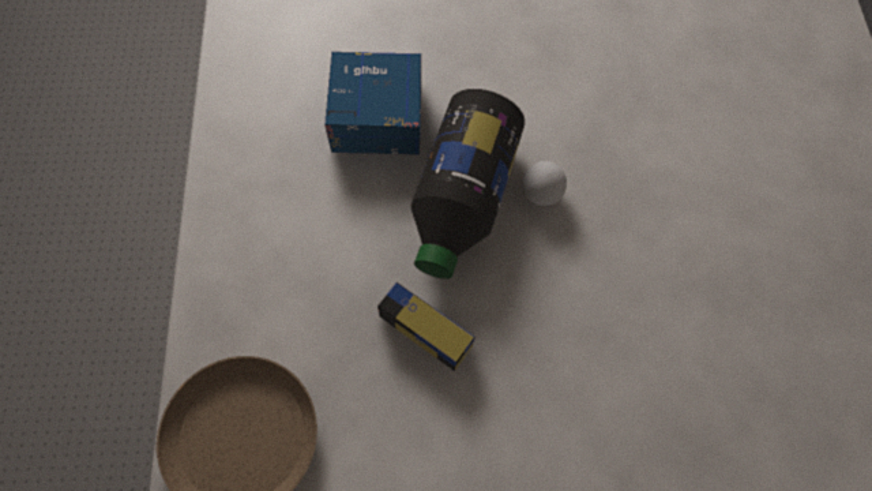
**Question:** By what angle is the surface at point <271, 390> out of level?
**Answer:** 0 deg

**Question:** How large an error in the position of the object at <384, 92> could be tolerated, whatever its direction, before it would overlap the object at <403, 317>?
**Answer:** 0.123 m

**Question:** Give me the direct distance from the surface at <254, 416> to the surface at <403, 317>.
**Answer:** 0.127 m

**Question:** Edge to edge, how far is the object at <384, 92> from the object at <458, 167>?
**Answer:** 0.014 m

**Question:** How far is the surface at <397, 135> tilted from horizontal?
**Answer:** 90 deg

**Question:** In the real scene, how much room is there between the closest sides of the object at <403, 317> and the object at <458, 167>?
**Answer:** 0.017 m

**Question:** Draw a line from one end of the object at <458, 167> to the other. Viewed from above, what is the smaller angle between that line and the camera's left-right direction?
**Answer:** 72 deg

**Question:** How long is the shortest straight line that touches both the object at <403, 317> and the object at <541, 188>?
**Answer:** 0.121 m

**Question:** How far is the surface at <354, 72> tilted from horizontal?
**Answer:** 0 deg

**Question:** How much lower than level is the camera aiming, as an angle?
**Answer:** 67 deg

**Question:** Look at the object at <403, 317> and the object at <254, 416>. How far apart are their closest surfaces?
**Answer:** 0.074 m

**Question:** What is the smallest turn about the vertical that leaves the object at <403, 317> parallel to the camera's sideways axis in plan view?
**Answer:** 36 deg

